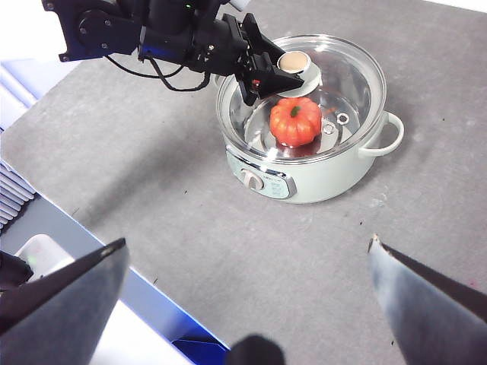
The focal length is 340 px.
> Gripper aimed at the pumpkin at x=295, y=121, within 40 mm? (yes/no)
no
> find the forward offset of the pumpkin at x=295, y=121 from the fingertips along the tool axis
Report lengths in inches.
15.1 in
